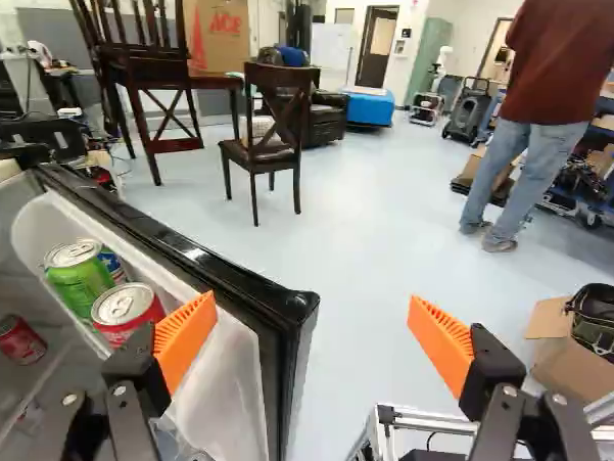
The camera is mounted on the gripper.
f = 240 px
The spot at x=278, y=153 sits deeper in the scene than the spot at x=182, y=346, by 148 cm.
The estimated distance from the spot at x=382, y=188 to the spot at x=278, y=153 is 117 cm.
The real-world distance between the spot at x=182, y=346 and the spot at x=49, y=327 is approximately 68 cm.
